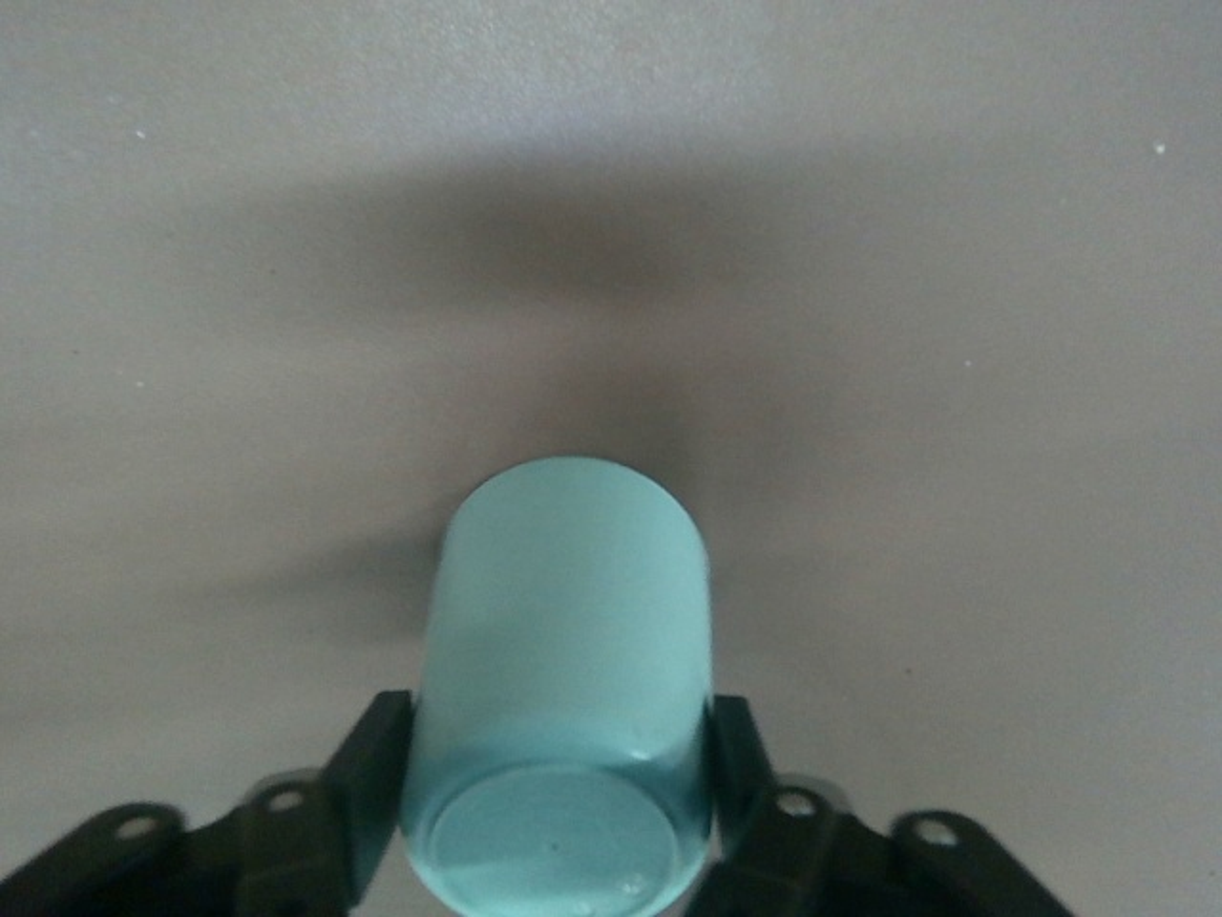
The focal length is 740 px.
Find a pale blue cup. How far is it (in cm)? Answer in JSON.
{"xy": [558, 791], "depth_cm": 12.2}
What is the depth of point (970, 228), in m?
0.165
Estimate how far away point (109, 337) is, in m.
0.172
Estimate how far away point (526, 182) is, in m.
0.159
